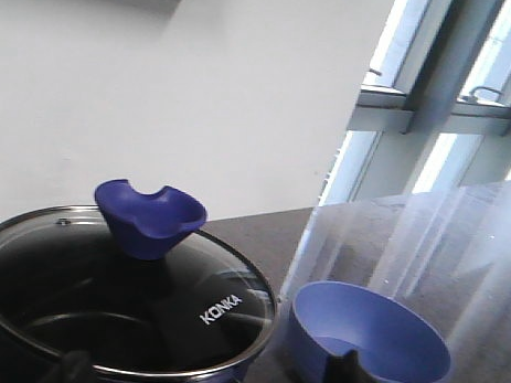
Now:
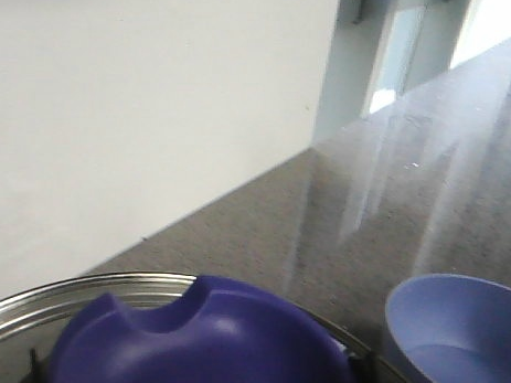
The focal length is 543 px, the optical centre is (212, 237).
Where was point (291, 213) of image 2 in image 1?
[275, 241]
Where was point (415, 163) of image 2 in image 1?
[399, 235]
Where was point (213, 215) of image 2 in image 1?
[210, 226]
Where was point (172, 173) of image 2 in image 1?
[184, 183]
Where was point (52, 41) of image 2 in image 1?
[112, 58]
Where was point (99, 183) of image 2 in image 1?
[124, 171]
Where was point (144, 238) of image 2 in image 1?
hidden
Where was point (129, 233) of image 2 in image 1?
hidden
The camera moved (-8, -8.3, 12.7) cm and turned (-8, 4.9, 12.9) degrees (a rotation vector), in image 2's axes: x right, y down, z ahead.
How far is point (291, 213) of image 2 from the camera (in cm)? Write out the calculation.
Same point in image 1: (275, 241)
Lens distortion: small
With the camera's turn undone = (275, 241) rotated by (8, -4.9, -12.9) degrees = (220, 156)
Shift in x = 220 - 291 = -71 px
Pixels from centre = 220 - 212 = 8 px
Depth = (focal length * move right - pixels from centre * move ahead) / shift = (543 * (-8) - 8 * 12.7) / (-71) = (-4344 - 101.6) / (-71) = -4445.6 / (-71) = 62.6 cm
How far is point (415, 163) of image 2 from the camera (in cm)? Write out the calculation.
Same point in image 1: (399, 235)
Lens distortion: small
With the camera's turn undone = (399, 235) rotated by (8, -4.9, -12.9) degrees = (338, 124)
Shift in x = 338 - 415 = -77 px
Pixels from centre = 338 - 212 = 126 px
Depth = (focal length * move right - pixels from centre * move ahead) / shift = (543 * (-8) - 126 * 12.7) / (-77) = (-4344 - 1600.2) / (-77) = -5944.2 / (-77) = 77.2 cm
